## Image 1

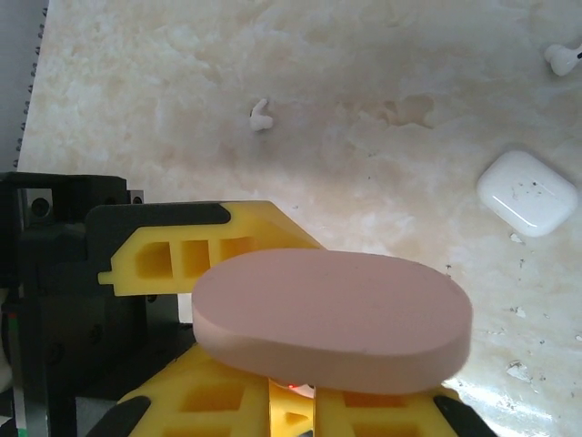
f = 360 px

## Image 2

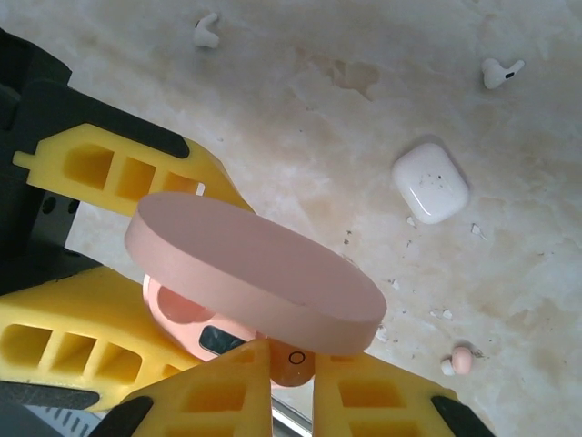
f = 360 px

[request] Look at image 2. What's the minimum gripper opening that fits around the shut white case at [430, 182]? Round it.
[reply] 5 centimeters
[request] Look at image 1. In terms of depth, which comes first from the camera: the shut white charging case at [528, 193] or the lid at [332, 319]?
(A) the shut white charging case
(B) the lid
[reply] B
